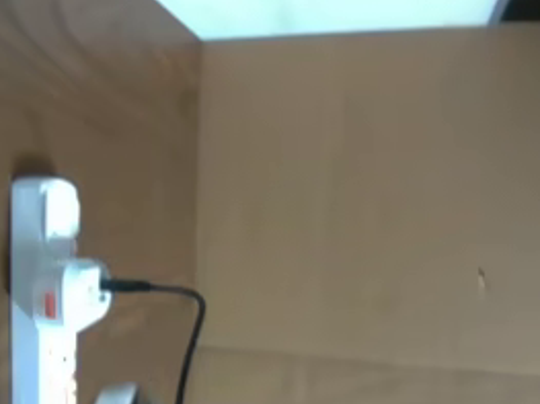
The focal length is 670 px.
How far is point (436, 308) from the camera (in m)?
0.806
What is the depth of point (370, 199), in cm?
82.5
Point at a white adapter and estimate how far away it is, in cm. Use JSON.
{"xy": [60, 300], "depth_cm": 45.4}
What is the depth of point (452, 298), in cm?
79.9
